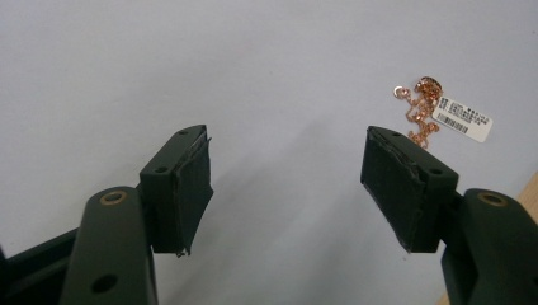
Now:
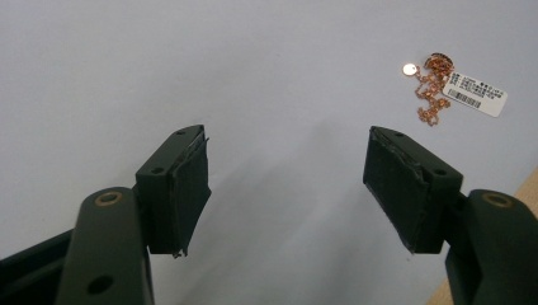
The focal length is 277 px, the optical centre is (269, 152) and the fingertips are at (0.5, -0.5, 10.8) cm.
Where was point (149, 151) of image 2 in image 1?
[144, 151]
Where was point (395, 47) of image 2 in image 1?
[386, 68]
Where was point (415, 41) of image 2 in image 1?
[406, 64]
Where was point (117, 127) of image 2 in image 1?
[110, 125]
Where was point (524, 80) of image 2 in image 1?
[507, 108]
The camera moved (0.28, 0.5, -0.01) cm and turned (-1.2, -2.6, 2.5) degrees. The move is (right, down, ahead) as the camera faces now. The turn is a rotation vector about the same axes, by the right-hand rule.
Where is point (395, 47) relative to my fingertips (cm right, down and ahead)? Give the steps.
Same point in image 1: (386, 68)
Lens distortion: small
With the camera's turn undone = (386, 68) rotated by (1.2, 2.6, -2.5) degrees = (398, 54)
Shift in y = 54 − 47 = 7 px, too small to triangulate
Depth by eye ≈ 15.9 cm
Right of the camera = (x − centre x) × depth / focal length = (395 − 269) × 15.9 / 277 = 7.2 cm
Down from the camera = (y − centre y) × depth / focal length = (47 − 152) × 15.9 / 277 = -6.0 cm
From the fingertips = (right, down, depth) − fingertips = (7.2, -6.0, 15.9) − (0.5, -0.5, 10.8) = (6.7, -5.5, 5.1) cm
Between the fingers? no
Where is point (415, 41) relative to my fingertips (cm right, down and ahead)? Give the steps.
Same point in image 1: (406, 64)
Lens distortion: small
With the camera's turn undone = (406, 64) rotated by (1.2, 2.6, -2.5) degrees = (419, 49)
Shift in y = 49 − 41 = 8 px, too small to triangulate
Depth by eye ≈ 16.1 cm
Right of the camera = (x − centre x) × depth / focal length = (415 − 269) × 16.1 / 277 = 8.5 cm
Down from the camera = (y − centre y) × depth / focal length = (41 − 152) × 16.1 / 277 = -6.5 cm
From the fingertips = (right, down, depth) − fingertips = (8.5, -6.5, 16.1) − (0.5, -0.5, 10.8) = (8.0, -6.0, 5.3) cm
Between the fingers? no
